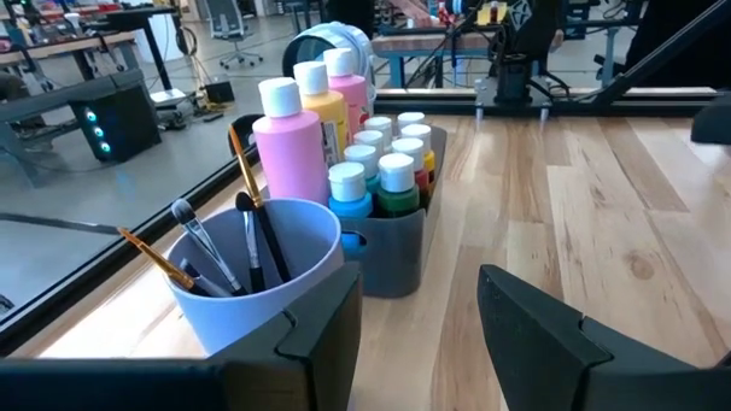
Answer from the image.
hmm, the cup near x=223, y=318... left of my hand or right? Left.
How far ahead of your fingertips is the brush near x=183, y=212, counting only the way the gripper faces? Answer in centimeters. 6.3 centimeters.
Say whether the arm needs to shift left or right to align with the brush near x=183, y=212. Left.
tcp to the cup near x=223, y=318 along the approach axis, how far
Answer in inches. 1.0 inches.
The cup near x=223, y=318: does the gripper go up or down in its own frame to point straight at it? Down.
